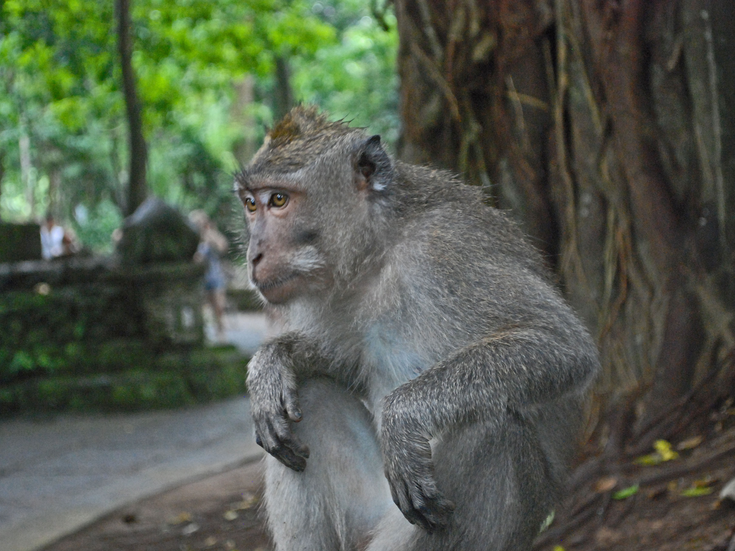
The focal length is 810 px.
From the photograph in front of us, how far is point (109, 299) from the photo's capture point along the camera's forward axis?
928cm

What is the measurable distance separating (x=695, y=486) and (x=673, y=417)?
0.55 meters

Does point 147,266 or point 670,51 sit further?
point 147,266

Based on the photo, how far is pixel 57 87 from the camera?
1379cm

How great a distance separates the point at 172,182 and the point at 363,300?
1159 inches

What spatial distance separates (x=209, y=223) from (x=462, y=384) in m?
14.6

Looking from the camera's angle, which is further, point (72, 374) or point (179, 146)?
point (179, 146)

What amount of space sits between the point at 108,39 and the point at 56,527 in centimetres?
915

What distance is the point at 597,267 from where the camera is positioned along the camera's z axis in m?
4.57

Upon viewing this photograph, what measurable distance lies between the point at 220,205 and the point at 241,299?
22.0 feet

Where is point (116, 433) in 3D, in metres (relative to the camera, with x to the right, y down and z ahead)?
(-2.45, 1.55, 7.86)

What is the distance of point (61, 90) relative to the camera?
557 inches

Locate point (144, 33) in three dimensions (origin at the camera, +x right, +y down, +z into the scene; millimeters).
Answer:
(-3583, -3887, 12923)

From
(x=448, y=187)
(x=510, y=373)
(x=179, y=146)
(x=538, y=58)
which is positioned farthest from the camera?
(x=179, y=146)

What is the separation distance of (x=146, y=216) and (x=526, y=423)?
24.9 feet

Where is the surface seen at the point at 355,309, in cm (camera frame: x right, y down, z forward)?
(-5, 13, 303)

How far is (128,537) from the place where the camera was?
4.79 m

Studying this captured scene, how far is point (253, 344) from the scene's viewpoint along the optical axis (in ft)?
48.2

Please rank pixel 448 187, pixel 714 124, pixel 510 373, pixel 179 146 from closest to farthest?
pixel 510 373 < pixel 448 187 < pixel 714 124 < pixel 179 146

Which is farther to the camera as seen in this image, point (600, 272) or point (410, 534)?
point (600, 272)

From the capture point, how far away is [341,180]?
292 cm

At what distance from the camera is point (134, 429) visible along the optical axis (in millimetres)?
8053

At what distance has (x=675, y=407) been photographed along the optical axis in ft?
13.4
